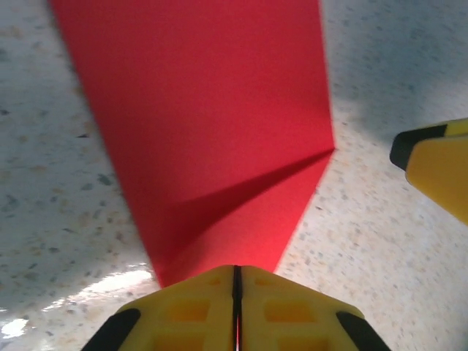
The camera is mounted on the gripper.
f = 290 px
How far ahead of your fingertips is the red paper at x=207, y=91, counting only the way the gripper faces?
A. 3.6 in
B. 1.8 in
B.

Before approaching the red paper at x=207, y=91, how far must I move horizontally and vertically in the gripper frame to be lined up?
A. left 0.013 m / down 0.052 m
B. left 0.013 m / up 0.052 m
B.

